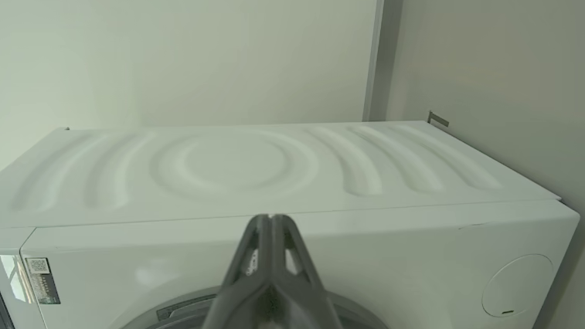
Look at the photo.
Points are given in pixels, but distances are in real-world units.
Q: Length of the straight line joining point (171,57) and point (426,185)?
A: 67.8 cm
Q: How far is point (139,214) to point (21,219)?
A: Roughly 14.5 cm.
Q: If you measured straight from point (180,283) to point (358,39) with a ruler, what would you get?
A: Around 82.6 cm, point to point.
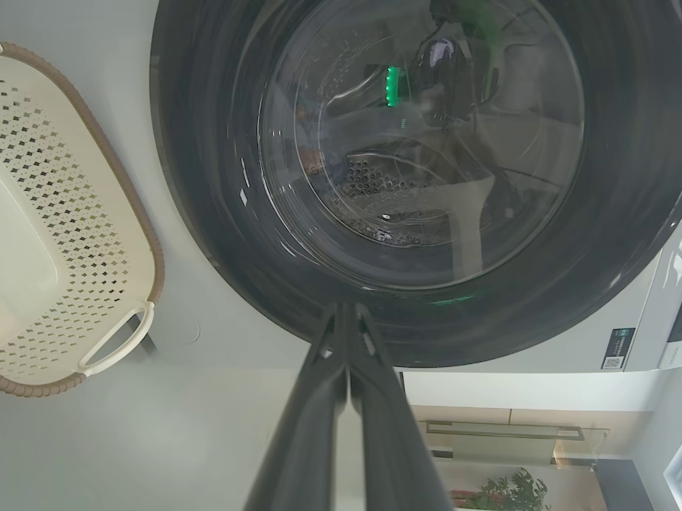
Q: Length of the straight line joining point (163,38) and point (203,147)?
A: 9.0 cm
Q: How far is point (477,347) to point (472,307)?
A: Roughly 4.3 cm.
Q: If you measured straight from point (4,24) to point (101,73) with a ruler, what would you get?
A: Around 8.6 cm, point to point.
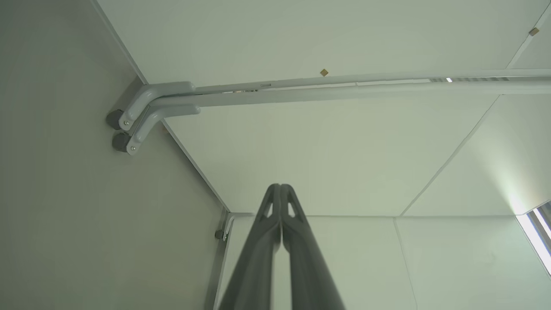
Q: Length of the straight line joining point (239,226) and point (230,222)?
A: 5.3 cm
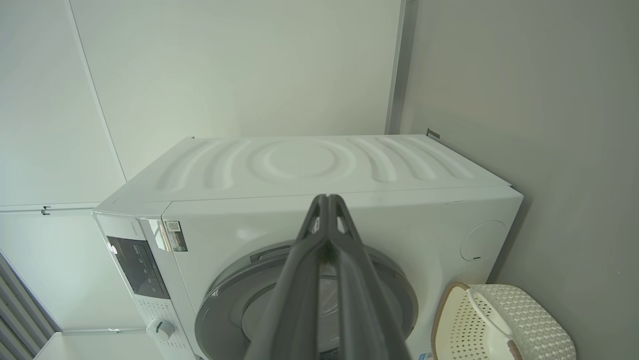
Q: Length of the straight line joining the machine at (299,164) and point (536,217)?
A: 52.6 cm
